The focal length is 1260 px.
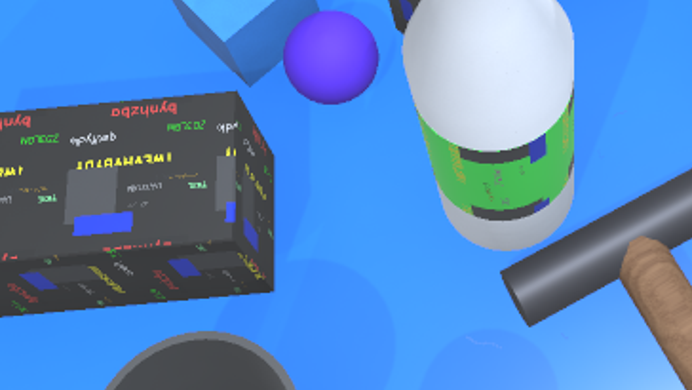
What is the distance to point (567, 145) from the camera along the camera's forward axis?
0.480 metres

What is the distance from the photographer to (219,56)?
602 millimetres

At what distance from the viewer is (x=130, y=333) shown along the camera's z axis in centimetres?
56.7

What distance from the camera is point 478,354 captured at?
53.7 cm

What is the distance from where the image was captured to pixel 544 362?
1.743 ft

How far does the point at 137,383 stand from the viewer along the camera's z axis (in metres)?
0.474

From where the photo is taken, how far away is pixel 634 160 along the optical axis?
555 mm

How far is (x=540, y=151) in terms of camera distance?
45.6cm
